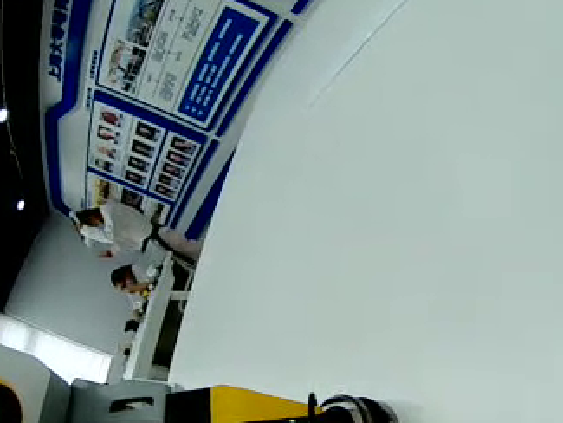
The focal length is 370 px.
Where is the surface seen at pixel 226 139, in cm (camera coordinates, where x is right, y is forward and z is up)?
(-45.0, 290.9, 58.5)

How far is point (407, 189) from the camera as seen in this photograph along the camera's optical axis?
0.616 feet

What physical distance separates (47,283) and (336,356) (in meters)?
4.50

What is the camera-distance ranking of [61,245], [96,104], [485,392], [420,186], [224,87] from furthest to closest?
[61,245] → [96,104] → [224,87] → [420,186] → [485,392]

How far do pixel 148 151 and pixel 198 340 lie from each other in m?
2.92

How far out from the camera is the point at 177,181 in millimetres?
3388

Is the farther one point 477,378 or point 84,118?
point 84,118

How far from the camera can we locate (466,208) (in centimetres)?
14.1

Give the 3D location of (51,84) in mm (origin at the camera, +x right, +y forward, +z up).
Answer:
(-1959, 2542, 1136)

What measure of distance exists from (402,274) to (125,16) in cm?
260.4

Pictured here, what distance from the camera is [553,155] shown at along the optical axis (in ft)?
0.35

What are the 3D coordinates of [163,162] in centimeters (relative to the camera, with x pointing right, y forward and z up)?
(-106.6, 319.3, 46.3)

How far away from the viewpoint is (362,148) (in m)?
0.26

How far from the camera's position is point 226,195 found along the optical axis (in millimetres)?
790

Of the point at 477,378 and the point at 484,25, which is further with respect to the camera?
the point at 484,25

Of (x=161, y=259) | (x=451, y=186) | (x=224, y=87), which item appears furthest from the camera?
(x=224, y=87)

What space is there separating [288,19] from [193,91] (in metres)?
0.90

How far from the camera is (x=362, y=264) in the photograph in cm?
19.8

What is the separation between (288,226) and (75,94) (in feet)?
10.05

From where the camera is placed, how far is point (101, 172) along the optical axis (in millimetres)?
3403

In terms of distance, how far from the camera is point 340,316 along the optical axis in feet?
0.64

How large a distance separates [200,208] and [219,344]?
11.066 feet

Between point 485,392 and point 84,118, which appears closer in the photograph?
point 485,392
